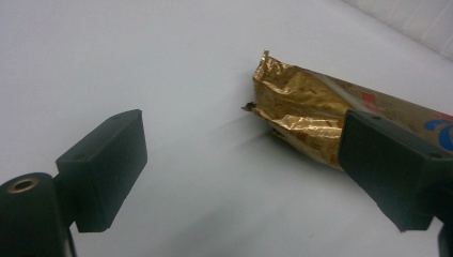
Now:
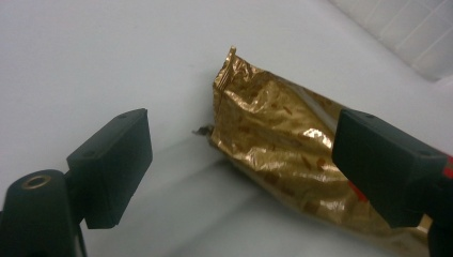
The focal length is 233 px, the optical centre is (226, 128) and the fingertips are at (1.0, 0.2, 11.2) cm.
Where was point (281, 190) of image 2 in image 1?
[310, 145]
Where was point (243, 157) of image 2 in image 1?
[279, 122]
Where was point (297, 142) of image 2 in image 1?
[321, 111]
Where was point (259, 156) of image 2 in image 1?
[291, 120]
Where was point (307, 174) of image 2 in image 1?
[330, 132]
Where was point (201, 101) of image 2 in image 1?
[244, 93]
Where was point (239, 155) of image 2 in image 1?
[277, 120]
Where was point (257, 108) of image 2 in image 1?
[288, 91]
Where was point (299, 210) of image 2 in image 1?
[326, 161]
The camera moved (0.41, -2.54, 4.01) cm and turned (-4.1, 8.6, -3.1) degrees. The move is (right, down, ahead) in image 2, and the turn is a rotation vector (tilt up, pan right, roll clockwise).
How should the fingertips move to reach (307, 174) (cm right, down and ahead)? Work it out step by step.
Same point in image 1: (330, 132)
Lens distortion: small
With the camera's turn undone = (330, 132) rotated by (4.1, -8.6, 3.1) degrees = (291, 120)
Parallax in y = 120 - 174 = -54 px
Pixels from centre = 120 - 128 = -8 px
Depth = (focal length · move down - pixels from centre · move ahead) / parallax = (233 · (-2.54) - (-8) · 4.01) / (-54) = (-591.82 - (-32.08)) / (-54) = -559.74 / (-54) = 10.4 cm
Right of the camera = (x - centre x) · depth / focal length = (307 - 226) · 10.4 / 233 = 3.6 cm
Down from the camera = (y - centre y) · depth / focal length = (174 - 128) · 10.4 / 233 = 2.1 cm
Offset = (right, down, depth) - fingertips = (3.6, 2.1, 10.4) - (1.0, 0.2, 11.2) = (2.6, 1.9, -0.8) cm
Between the fingers? maybe
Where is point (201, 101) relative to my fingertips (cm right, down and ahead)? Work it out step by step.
Same point in image 1: (244, 93)
Lens distortion: small
With the camera's turn undone = (244, 93) rotated by (4.1, -8.6, 3.1) degrees = (211, 76)
Parallax in y = 76 - 101 = -25 px
Pixels from centre = 76 - 128 = -52 px
Depth = (focal length · move down - pixels from centre · move ahead) / parallax = (233 · (-2.54) - (-52) · 4.01) / (-25) = (-591.82 - (-208.52)) / (-25) = -383.3 / (-25) = 15.3 cm
Right of the camera = (x - centre x) · depth / focal length = (201 - 226) · 15.3 / 233 = -1.6 cm
Down from the camera = (y - centre y) · depth / focal length = (101 - 128) · 15.3 / 233 = -1.8 cm
Offset = (right, down, depth) - fingertips = (-1.6, -1.8, 15.3) - (1.0, 0.2, 11.2) = (-2.6, -2.0, 4.1) cm
Between the fingers? no
